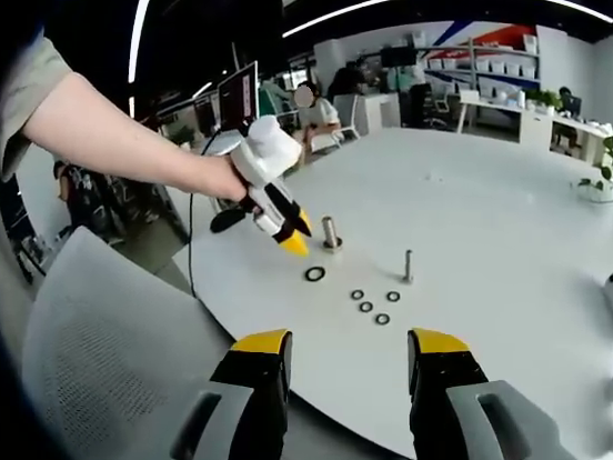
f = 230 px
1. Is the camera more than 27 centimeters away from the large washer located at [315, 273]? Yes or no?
yes
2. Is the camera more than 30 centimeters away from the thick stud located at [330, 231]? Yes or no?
yes
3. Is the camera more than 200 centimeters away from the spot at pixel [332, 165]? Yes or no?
no
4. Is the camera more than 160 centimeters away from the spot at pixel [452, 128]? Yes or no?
yes
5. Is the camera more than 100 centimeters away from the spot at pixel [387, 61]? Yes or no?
yes
